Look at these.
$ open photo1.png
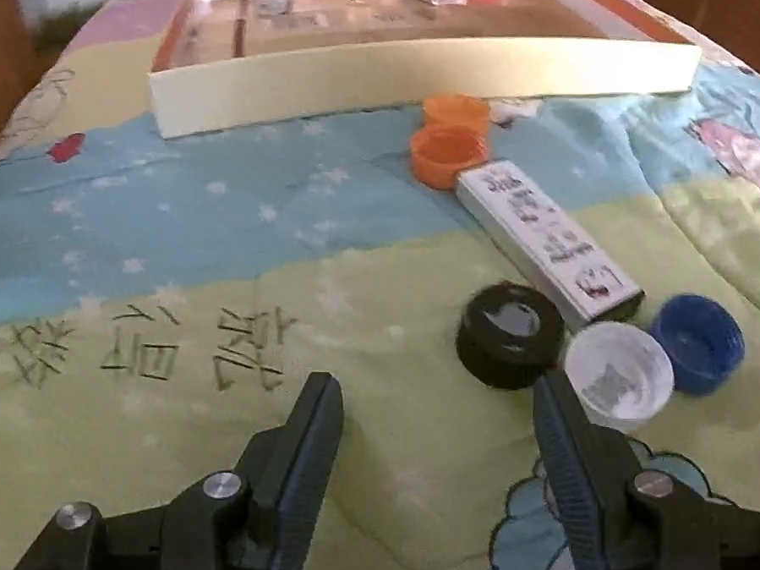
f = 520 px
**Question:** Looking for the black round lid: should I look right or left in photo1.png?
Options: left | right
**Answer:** right

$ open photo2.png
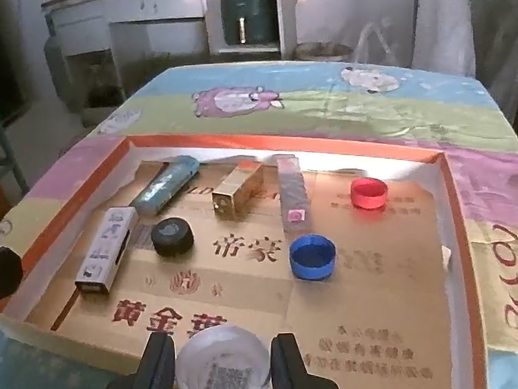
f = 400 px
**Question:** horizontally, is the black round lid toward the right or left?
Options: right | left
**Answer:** left

